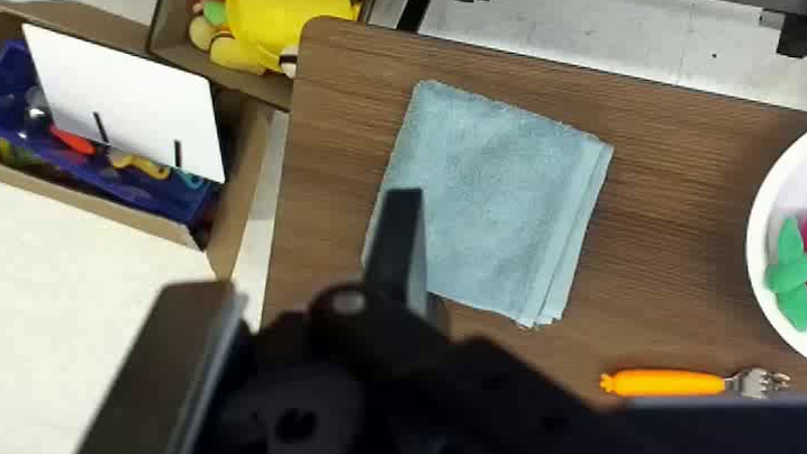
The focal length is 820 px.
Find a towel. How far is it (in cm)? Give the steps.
Position in the image: (506, 169)
Edge pixels: (386, 172), (582, 237)
Size in the image = √((582 - 386)² + (237 - 172)²) = 206 px
Physical size ≈ 16.5 cm
Distance = focal length × physical size / size in the image = 820 × 16.5 / 206 = 65.7 cm
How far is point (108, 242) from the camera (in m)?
1.477
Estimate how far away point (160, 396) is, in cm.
9.3
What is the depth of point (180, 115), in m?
1.220
